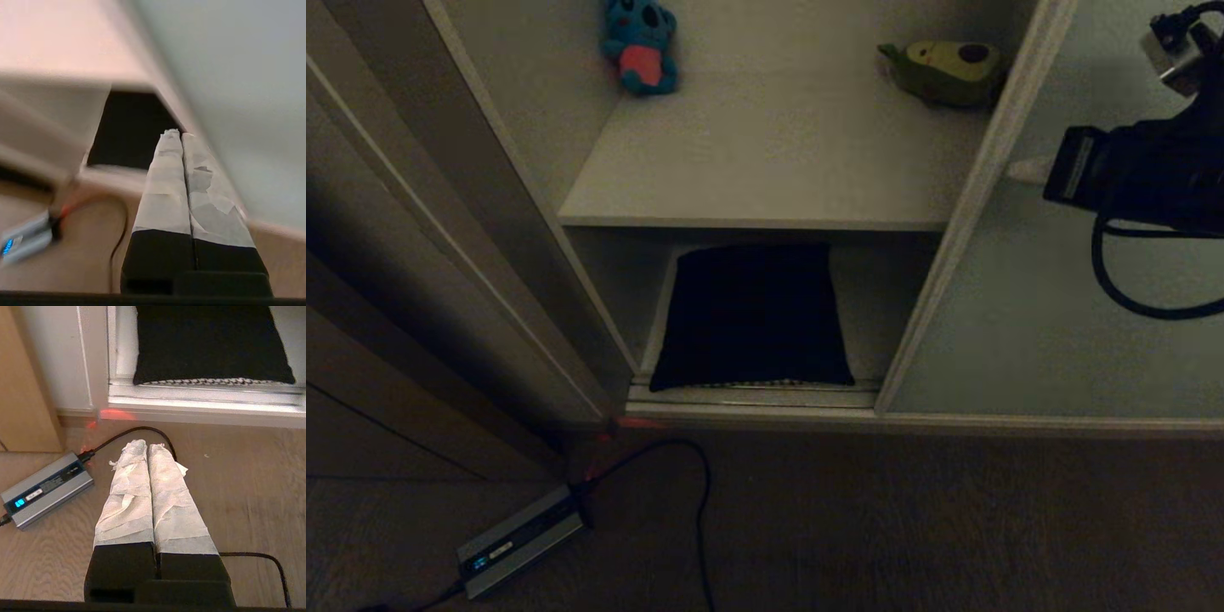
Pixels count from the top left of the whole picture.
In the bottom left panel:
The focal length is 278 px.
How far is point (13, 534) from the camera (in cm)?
70.9
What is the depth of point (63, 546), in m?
0.696
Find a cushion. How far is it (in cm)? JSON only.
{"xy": [210, 344], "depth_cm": 77.7}
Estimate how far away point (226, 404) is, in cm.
79.8
